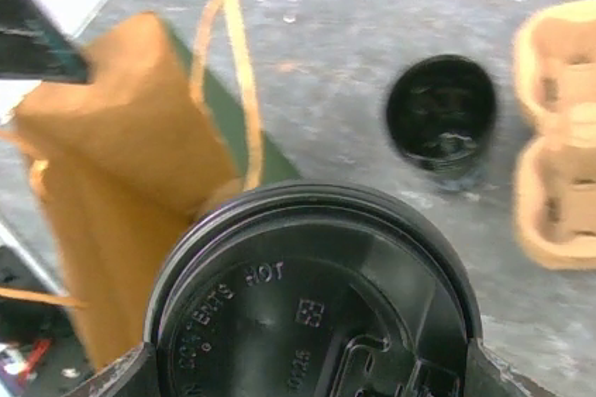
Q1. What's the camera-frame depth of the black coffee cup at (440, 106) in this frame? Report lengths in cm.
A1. about 51.5 cm

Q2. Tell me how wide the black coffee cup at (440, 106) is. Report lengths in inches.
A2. about 3.6 in

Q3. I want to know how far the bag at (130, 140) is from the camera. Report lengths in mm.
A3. about 412 mm

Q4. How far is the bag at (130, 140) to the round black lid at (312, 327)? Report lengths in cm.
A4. about 31.5 cm

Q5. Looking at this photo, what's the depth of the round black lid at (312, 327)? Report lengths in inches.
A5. about 5.7 in

